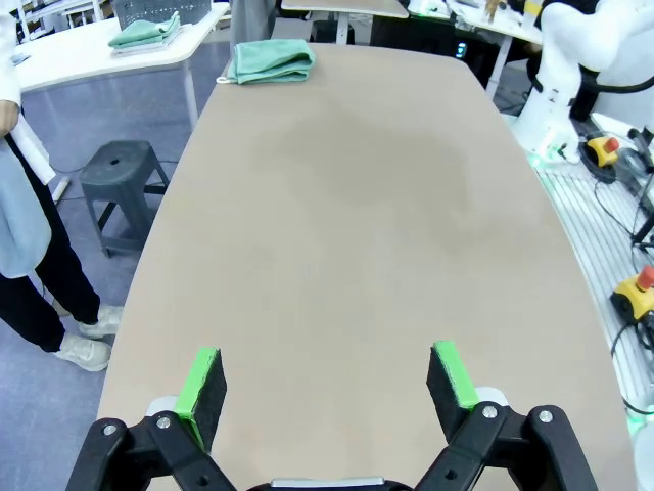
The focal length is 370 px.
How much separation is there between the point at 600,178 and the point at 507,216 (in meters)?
0.616

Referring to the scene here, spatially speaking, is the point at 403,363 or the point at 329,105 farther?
the point at 329,105

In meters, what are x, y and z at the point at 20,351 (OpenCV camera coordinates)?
(-1.296, 0.421, 1.147)

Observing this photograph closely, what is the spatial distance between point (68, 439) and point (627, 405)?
1.599 meters

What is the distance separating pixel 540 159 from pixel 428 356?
2.361 ft

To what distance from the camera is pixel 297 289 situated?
40.7 centimetres

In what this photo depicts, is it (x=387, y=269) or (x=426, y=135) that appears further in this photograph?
(x=426, y=135)

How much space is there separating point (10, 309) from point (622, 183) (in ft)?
6.028

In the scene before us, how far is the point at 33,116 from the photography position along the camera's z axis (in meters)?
2.220

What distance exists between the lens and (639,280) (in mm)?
529

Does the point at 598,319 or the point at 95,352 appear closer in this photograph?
the point at 598,319

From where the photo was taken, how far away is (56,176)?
178.9 cm

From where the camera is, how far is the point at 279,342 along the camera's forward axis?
0.368 meters

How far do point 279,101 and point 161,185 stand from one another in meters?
1.101

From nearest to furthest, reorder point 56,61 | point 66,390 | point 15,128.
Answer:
1. point 15,128
2. point 56,61
3. point 66,390

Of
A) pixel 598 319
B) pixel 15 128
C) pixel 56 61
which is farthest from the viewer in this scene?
pixel 56 61

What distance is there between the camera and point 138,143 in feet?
4.310

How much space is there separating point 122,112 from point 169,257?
2.396 meters

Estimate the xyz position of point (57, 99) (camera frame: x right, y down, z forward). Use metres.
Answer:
(-2.278, -1.292, 2.364)

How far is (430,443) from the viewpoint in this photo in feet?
1.014

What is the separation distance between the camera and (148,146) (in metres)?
1.308

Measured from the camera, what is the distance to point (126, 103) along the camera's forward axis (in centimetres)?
228.7

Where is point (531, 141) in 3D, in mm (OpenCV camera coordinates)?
(527, -283, 821)
